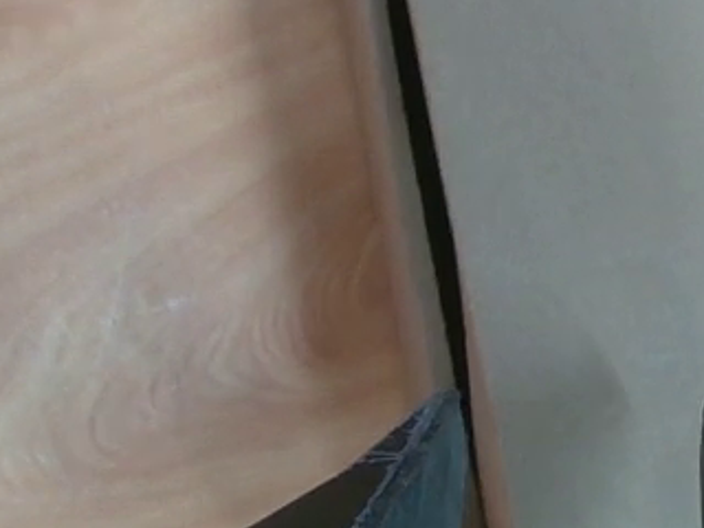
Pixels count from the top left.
the camera and the surface at (603,181) less than 90 mm apart? Answer yes or no.
no

From where this photo was taken, how far away is the surface at (654,199)?
Looks like 173 mm.

From this vantage point, how far off is the surface at (544,126)?
Somewhere near 173 mm.

How far is the surface at (577,236) from where the picture was taken?
172 mm from the camera.

The surface at (62,515) and the surface at (647,300): which one is nearer to the camera?
the surface at (647,300)

